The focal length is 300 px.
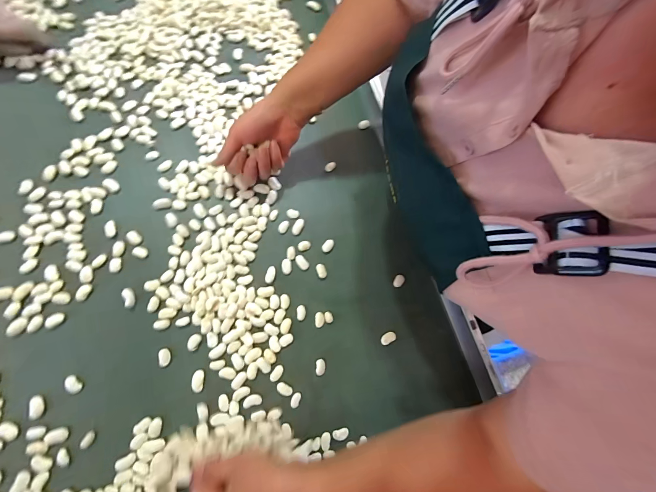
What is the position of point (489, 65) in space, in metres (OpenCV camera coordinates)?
(0.109, -0.121, 0.200)

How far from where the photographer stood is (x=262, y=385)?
396 millimetres

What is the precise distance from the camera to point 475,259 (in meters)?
0.231

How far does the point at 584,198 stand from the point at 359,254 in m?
0.317

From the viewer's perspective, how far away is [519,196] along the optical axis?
0.213m

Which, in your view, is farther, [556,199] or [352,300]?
[352,300]

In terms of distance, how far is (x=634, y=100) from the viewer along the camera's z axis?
0.163m

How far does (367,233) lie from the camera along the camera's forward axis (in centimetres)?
47.1

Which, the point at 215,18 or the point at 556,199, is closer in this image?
the point at 556,199

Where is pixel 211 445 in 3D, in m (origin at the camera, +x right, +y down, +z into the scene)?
(-0.141, 0.242, 0.362)

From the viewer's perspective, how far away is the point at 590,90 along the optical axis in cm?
17.5

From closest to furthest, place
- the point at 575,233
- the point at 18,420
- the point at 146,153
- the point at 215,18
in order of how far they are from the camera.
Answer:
the point at 575,233, the point at 18,420, the point at 146,153, the point at 215,18

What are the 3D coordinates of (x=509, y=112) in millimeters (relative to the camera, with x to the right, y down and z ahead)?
(121, -89, 199)

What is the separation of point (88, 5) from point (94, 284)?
1.570ft

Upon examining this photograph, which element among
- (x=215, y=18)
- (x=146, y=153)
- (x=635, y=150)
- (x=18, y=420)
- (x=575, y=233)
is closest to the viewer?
(x=635, y=150)

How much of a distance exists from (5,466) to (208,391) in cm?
21.8

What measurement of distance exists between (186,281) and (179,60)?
376mm

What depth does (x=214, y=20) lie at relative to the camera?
1.727 ft

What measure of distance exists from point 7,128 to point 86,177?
129 millimetres

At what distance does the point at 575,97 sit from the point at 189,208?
1.425ft

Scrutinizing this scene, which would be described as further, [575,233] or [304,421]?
[304,421]

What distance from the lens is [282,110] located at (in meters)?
0.391

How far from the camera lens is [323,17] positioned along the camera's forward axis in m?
0.584
